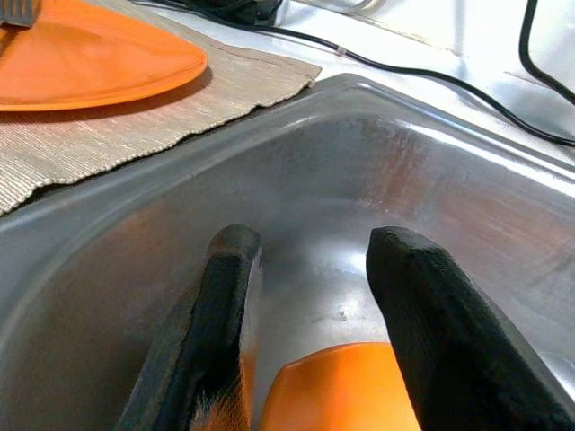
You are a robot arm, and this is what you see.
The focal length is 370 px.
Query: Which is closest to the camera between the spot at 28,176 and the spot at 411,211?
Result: the spot at 28,176
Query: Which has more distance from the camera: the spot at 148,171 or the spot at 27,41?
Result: the spot at 27,41
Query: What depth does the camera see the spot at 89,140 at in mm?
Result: about 188 mm
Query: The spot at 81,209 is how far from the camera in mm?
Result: about 151 mm
